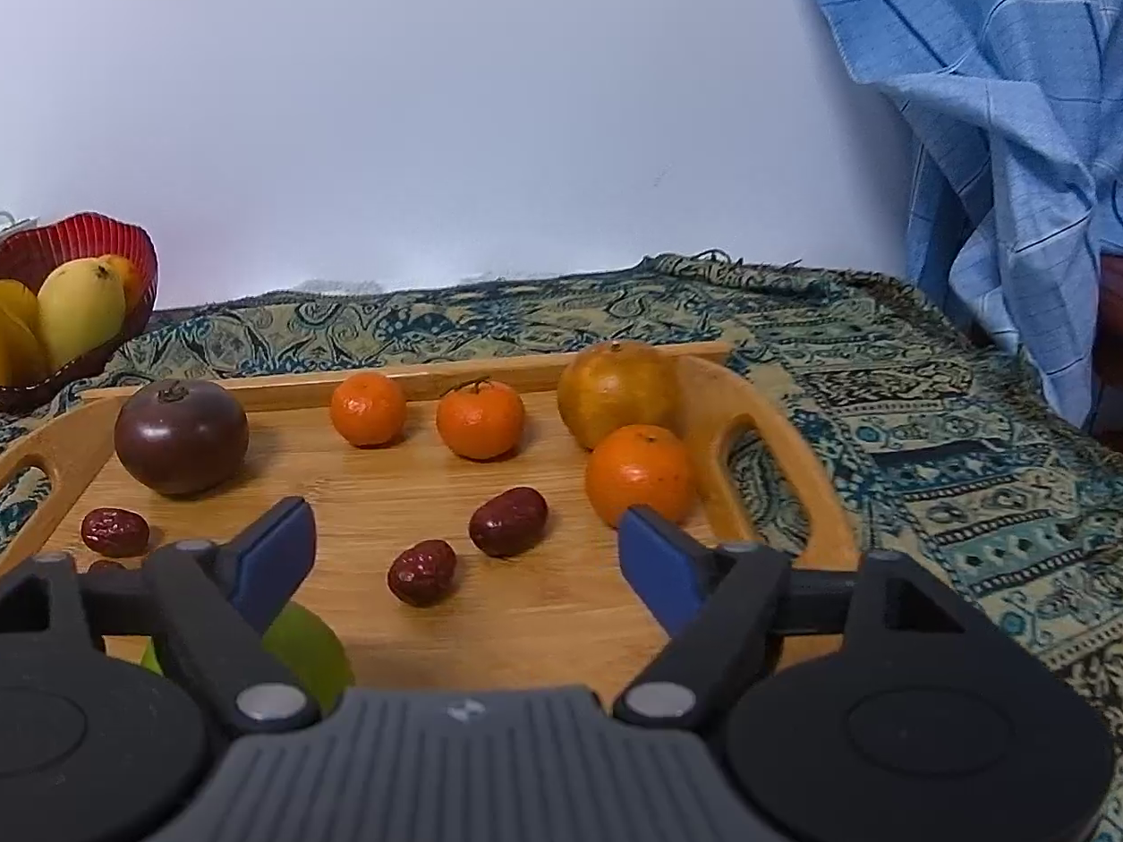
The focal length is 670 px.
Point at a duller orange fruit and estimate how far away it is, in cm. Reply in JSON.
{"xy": [638, 463], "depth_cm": 23.1}
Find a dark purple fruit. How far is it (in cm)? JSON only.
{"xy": [181, 435], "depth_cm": 27.8}
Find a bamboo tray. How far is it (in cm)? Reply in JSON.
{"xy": [554, 613], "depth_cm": 21.1}
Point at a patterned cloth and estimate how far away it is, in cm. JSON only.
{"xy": [936, 439], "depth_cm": 28.1}
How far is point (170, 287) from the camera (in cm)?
70.5
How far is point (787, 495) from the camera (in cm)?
25.6
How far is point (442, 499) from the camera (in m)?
0.275
